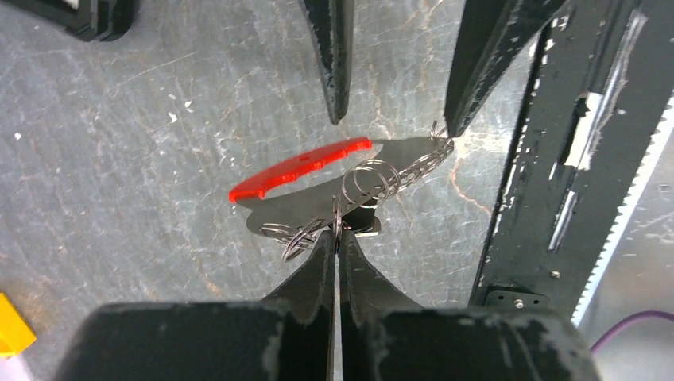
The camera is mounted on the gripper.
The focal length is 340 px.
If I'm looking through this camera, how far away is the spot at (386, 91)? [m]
Depth: 0.329 meters.
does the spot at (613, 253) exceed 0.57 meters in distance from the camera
No
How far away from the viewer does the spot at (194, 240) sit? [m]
Around 0.433 meters.
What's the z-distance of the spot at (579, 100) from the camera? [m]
About 0.310 meters from the camera.
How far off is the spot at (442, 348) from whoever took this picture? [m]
Estimated at 0.031 meters.
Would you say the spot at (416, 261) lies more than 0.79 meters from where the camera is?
No
